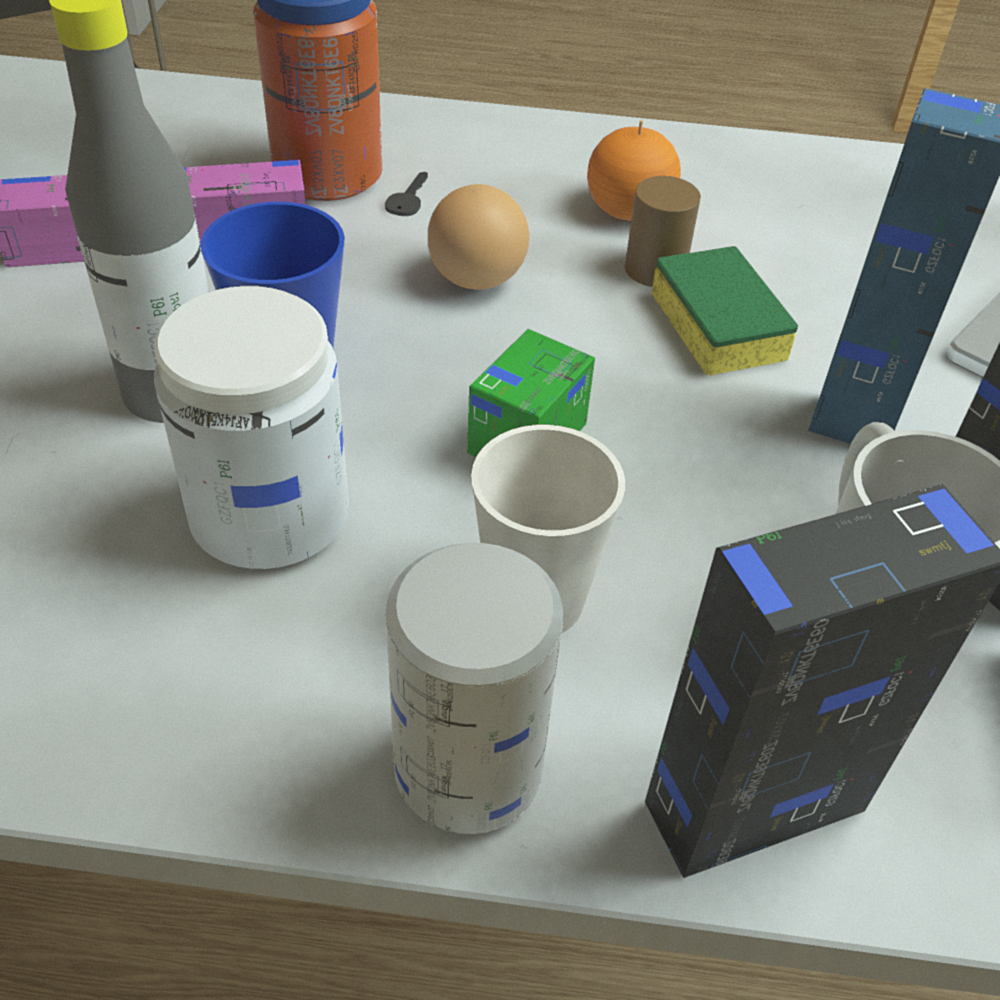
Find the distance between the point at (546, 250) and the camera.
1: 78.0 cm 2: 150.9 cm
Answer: 1
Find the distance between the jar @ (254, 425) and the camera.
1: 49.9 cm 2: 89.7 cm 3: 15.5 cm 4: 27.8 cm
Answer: 1
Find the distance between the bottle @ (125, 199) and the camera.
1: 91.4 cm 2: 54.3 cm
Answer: 2
